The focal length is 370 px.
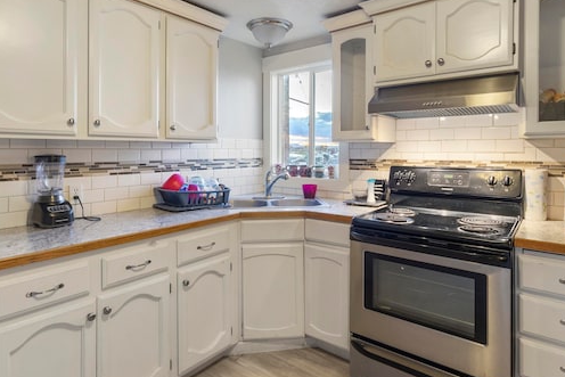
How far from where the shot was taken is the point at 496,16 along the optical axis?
5.97 ft

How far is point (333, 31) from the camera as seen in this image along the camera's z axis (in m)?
2.54

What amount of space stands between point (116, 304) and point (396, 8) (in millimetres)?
2168

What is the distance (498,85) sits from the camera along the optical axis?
5.99 feet

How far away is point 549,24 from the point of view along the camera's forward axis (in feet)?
5.91

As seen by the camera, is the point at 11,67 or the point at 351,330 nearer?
the point at 11,67

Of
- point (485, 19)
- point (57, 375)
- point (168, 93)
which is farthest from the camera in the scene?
point (168, 93)

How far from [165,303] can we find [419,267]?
4.18 feet

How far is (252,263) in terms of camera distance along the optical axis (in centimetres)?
232

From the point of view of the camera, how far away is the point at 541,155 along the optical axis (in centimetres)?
202

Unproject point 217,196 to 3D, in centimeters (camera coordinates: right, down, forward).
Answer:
(-43, 5, 246)

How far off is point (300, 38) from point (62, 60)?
6.00 feet

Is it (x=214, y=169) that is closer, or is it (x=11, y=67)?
(x=11, y=67)

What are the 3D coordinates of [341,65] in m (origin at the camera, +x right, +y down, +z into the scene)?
(0.41, -0.87, 2.56)

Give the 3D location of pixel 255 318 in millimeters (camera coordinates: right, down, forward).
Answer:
(-166, 807, 2353)

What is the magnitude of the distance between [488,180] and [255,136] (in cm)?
188

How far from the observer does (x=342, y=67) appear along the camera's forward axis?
257 centimetres

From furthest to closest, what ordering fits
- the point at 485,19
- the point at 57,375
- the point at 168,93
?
the point at 168,93 > the point at 485,19 > the point at 57,375

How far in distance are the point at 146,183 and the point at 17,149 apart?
0.75 meters

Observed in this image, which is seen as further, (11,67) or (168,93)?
(168,93)

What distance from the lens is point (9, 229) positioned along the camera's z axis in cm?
181

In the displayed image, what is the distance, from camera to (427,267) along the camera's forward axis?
70.5 inches

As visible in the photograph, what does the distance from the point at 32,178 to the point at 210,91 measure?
45.1 inches
